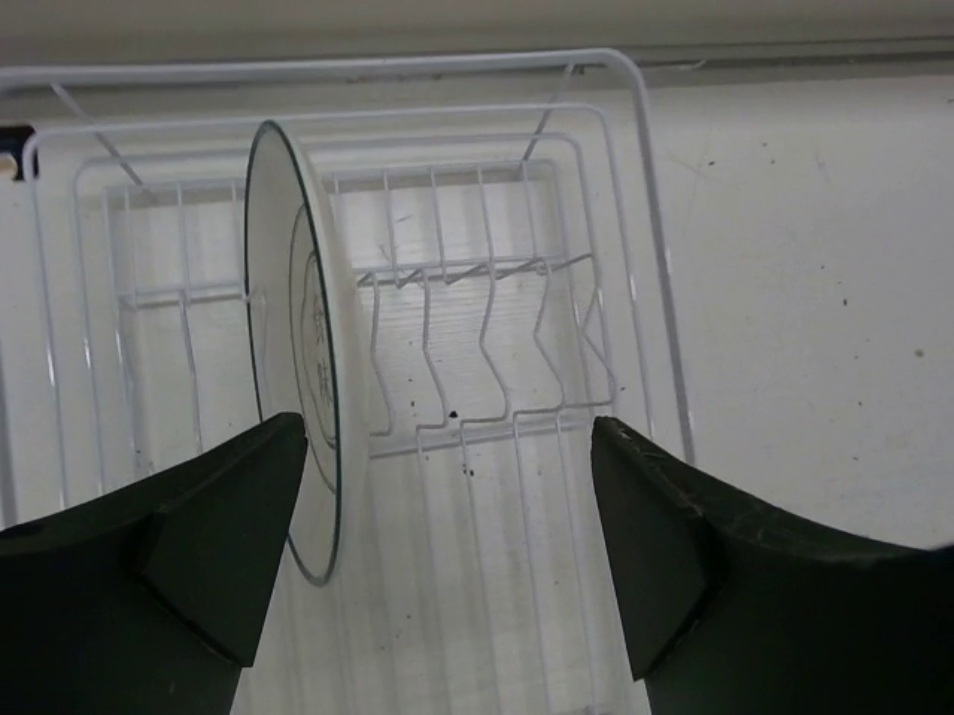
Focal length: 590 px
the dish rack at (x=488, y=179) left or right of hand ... right
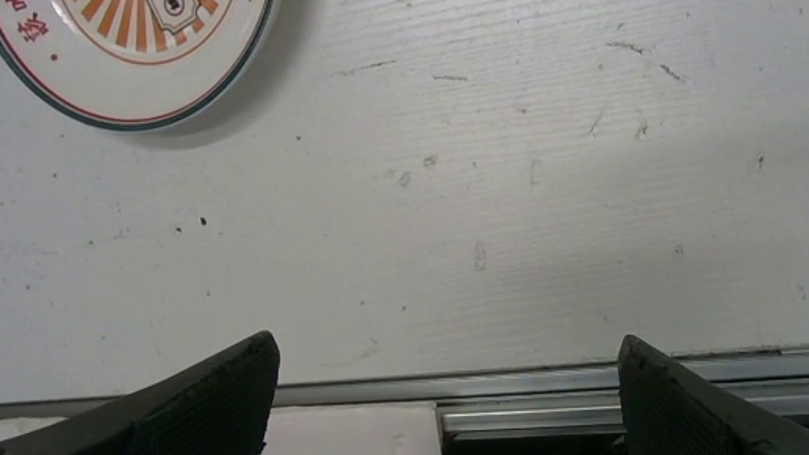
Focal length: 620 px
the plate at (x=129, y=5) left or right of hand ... left
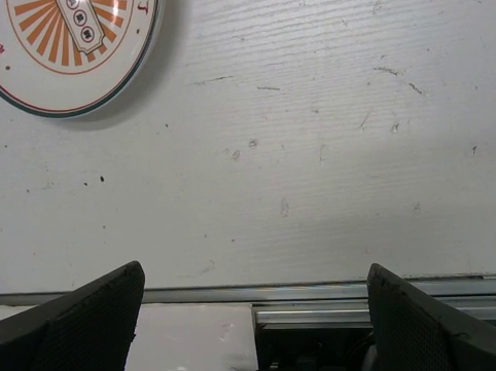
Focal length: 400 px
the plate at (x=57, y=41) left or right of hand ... left
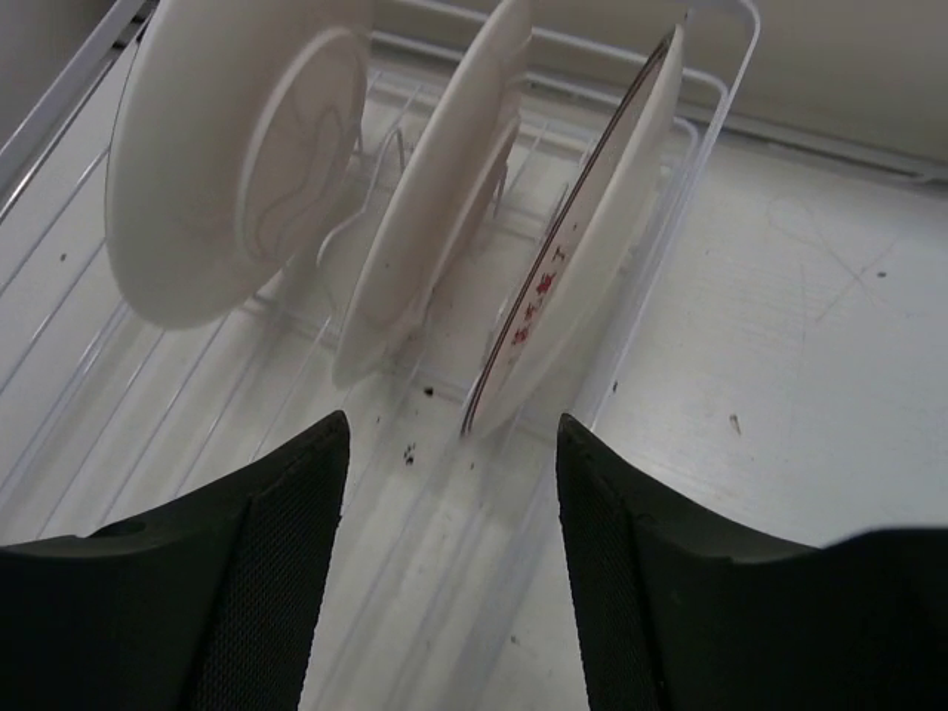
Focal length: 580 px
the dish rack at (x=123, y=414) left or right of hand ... left
